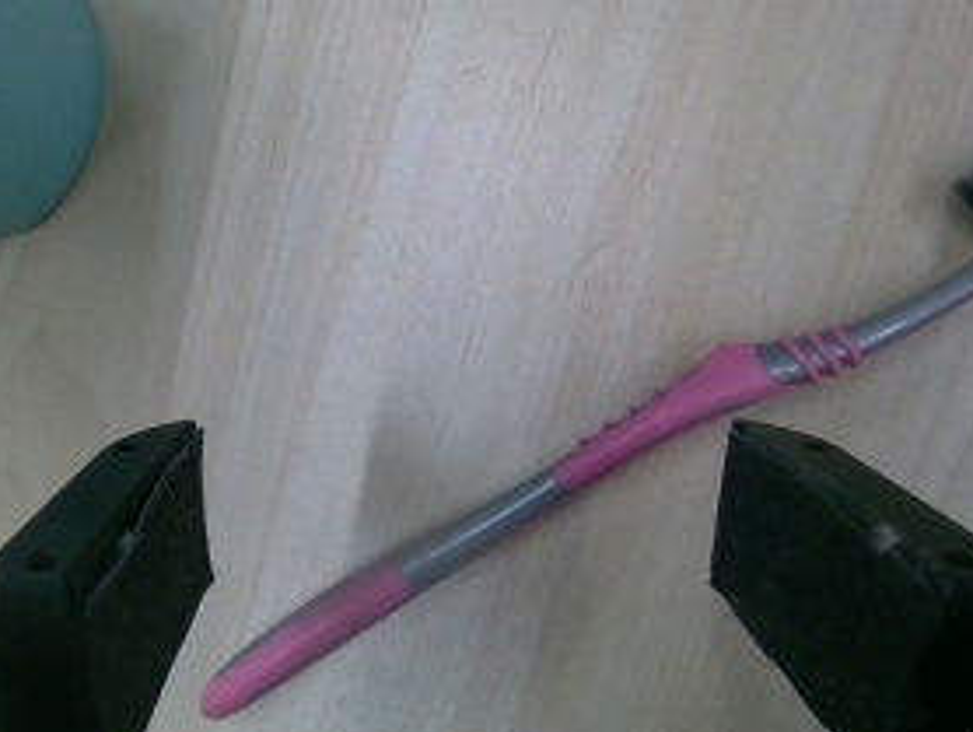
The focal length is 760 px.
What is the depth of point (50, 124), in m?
0.15
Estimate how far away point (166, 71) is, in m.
0.16
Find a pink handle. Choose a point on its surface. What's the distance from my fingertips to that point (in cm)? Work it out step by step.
Where the fingertips would meet: pixel (453, 471), depth ≈ 11.4 cm
Pink handle: pixel (726, 383), depth ≈ 12.3 cm
Ahead = object depth - fingertip depth = 12.3 - 11.4 = 0.9 cm
Right of the fingertips ≈ 4.5 cm
Down from the fingertips ≈ -1.3 cm
Straight-line distance = √(ahead² + right² + down²) = √(0.9² + 4.5² + (-1.3)²) = 4.8 cm
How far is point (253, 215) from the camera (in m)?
0.15
